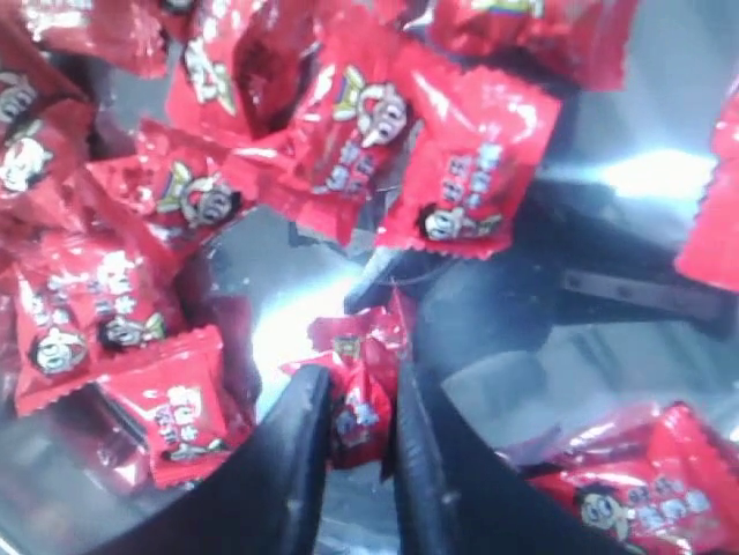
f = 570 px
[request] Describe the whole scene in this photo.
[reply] A dark two-fingered gripper reaches in from the bottom and has a small red wrapped piece between its fingertips. Many similar red packets with cartoon faces and white lettering lie around it. The surface beneath them is shiny and silvery, with bright glare and dark reflections.
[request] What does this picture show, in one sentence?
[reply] The picture shows a dark gripper closing on a red wrapped candy among many others on a shiny metallic surface.
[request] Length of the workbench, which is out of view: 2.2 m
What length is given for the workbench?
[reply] The workbench is given as 2.2 m long.
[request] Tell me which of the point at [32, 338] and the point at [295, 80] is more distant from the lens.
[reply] the point at [32, 338]
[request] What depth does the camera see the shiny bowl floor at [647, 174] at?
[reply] 0.109 metres
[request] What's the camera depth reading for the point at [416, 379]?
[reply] 0.107 metres
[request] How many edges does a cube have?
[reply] A cube has 12 edges.
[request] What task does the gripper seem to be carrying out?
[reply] Picking up a wrapped candy
